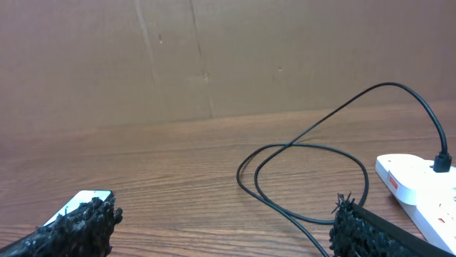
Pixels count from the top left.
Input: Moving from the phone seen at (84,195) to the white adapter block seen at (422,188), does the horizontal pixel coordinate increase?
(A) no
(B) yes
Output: B
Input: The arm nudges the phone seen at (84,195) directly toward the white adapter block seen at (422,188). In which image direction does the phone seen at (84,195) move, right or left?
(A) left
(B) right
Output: B
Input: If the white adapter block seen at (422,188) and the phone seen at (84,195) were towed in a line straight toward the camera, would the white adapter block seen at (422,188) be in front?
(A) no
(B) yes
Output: B
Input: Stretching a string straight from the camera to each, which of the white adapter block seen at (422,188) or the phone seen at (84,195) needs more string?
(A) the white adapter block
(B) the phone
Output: B
